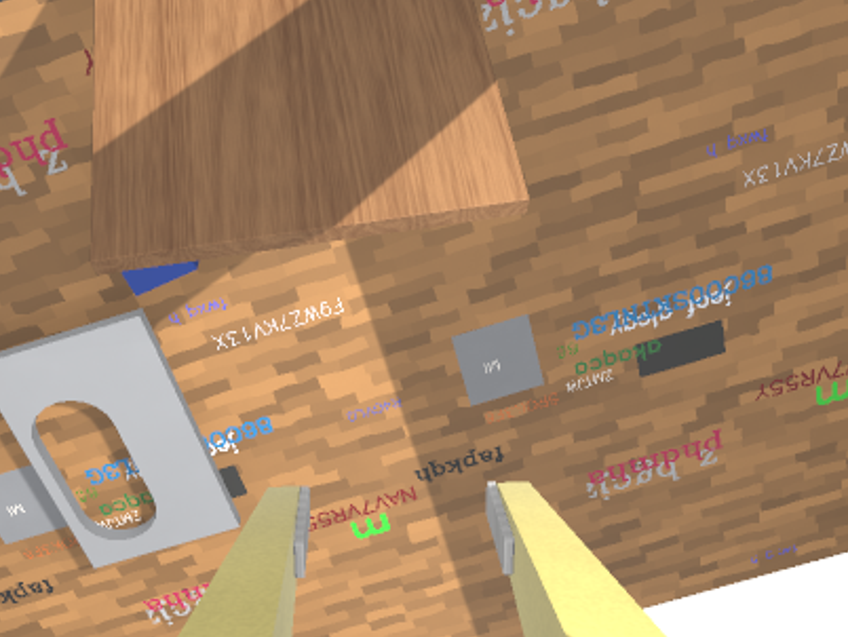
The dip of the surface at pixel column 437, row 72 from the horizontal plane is 55°.
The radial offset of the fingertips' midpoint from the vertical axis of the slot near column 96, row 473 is 239 mm.
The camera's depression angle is 62°.
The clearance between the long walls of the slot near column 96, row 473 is 47 mm.
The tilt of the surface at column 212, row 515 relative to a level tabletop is 0°.
